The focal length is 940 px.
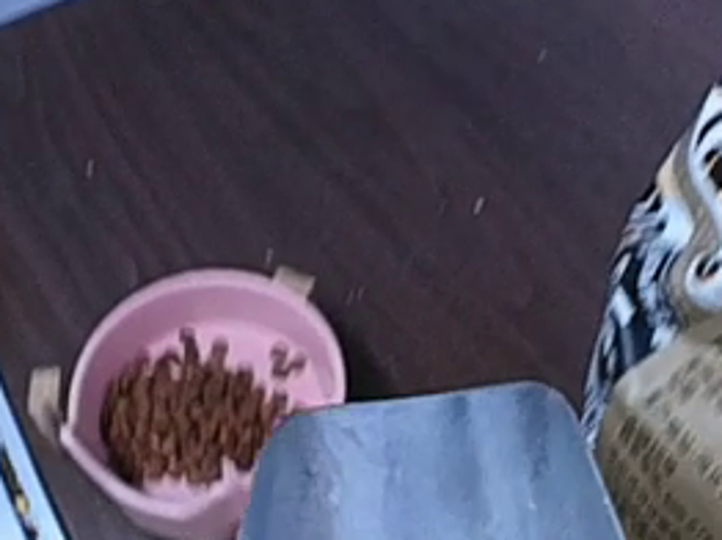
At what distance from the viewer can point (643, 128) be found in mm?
587

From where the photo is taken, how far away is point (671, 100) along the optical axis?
602 mm

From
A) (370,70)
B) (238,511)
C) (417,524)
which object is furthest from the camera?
(370,70)

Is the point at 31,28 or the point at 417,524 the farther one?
the point at 31,28

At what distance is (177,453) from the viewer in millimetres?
420

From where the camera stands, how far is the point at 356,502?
0.444 ft

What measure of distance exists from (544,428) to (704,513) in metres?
0.163

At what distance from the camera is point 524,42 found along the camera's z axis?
2.112 ft

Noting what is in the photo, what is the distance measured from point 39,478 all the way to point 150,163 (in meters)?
0.219

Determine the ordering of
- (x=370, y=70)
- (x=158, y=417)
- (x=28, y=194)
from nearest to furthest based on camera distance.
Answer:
(x=158, y=417) → (x=28, y=194) → (x=370, y=70)

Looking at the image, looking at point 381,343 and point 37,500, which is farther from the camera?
point 381,343

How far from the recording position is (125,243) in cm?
54.0

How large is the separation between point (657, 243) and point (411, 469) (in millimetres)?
214

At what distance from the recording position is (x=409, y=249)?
53.0cm

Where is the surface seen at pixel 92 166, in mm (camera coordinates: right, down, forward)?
(-172, -65, 581)

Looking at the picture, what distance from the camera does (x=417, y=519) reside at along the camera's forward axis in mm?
132

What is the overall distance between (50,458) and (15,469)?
2.0 centimetres

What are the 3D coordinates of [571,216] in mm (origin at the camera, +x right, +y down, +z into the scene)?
(124, -31, 541)

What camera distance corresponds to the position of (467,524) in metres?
0.130

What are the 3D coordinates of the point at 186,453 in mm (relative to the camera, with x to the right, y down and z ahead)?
(-80, 84, 419)

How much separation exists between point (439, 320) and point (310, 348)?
3.35 inches

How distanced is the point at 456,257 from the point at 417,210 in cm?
4.2

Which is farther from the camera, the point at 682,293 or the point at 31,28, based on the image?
the point at 31,28
